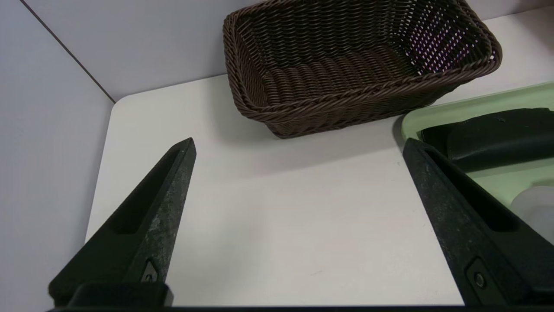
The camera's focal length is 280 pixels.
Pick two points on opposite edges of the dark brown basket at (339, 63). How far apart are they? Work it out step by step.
Real size: about 29.9 cm
Edges: (228, 78), (489, 31)
Size in the image = sqrt((489 - 228)^2 + (78 - 31)^2) = 265 px
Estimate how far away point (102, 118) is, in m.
0.452
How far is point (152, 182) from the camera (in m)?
0.090
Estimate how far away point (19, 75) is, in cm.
31.7
